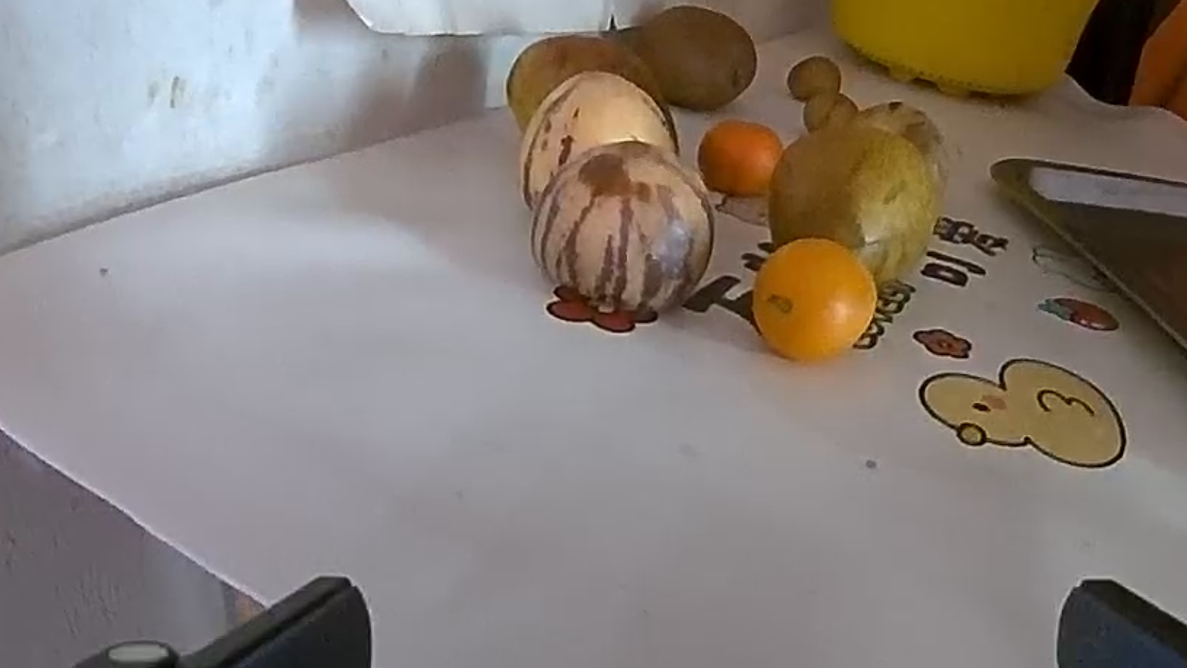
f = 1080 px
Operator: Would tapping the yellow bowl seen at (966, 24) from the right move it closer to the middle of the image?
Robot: Yes.
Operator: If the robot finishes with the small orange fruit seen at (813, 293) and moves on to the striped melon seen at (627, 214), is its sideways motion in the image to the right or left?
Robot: Left.
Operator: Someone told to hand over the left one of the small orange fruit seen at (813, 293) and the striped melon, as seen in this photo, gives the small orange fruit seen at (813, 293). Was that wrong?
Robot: Yes.
